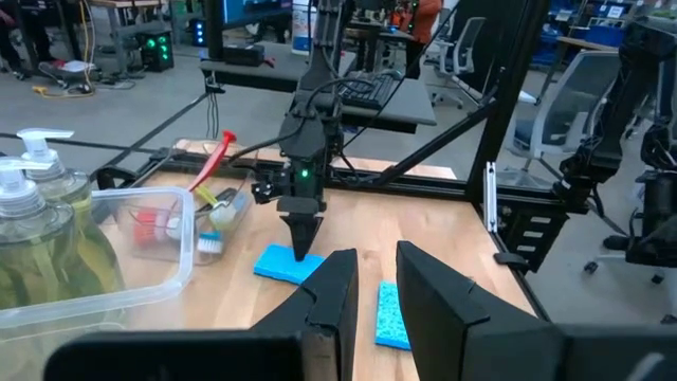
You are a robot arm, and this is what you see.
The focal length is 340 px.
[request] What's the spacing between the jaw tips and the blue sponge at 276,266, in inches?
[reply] My estimate: 17.2 inches.
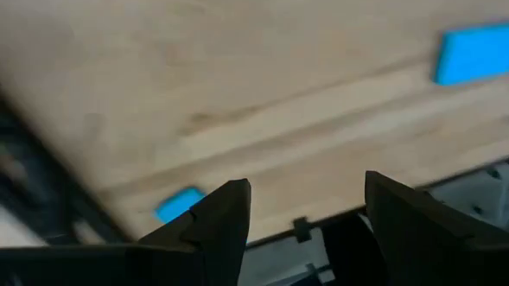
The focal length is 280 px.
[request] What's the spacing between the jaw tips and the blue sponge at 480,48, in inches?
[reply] My estimate: 13.1 inches.
